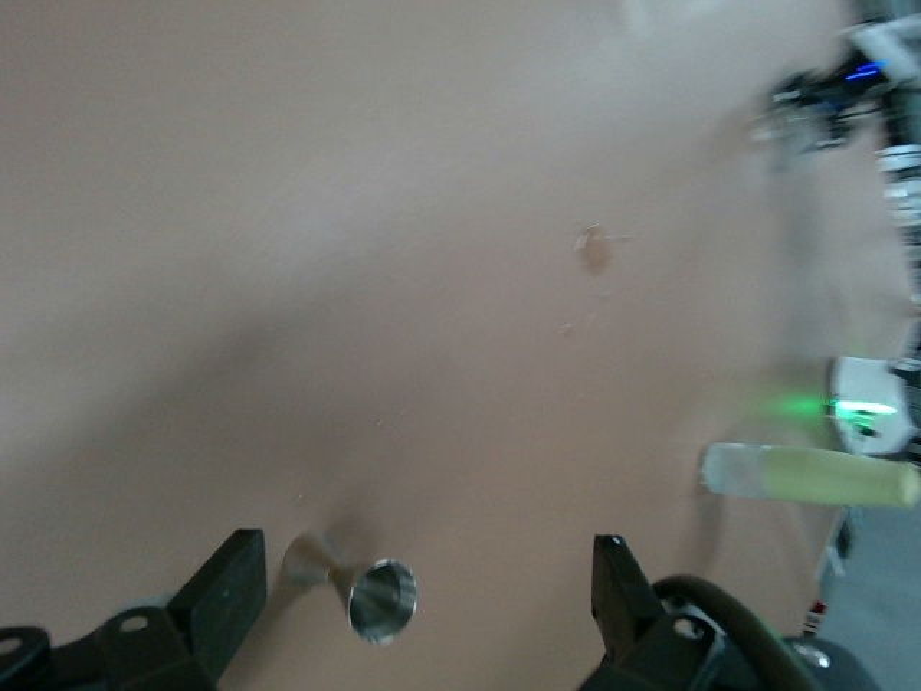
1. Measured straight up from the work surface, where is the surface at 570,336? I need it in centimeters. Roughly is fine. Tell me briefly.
Measured up from the work surface, the surface at 570,336 is at 0 cm.
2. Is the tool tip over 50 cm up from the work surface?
no
